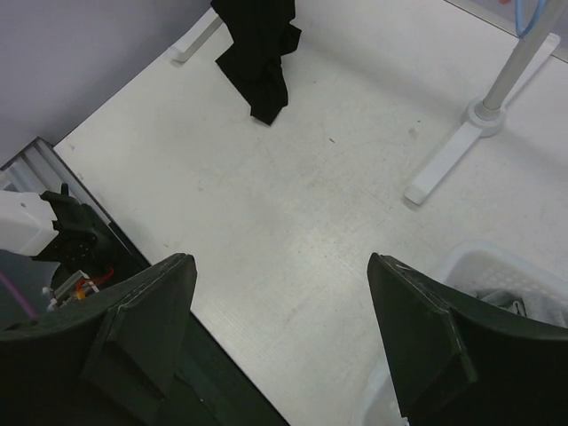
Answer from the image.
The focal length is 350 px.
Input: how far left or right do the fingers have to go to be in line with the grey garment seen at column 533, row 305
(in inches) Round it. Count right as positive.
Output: 11
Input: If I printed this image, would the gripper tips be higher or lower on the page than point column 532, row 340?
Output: Higher.
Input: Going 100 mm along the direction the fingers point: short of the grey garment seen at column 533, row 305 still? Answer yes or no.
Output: No.
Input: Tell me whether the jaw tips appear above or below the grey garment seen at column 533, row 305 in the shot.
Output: Above.
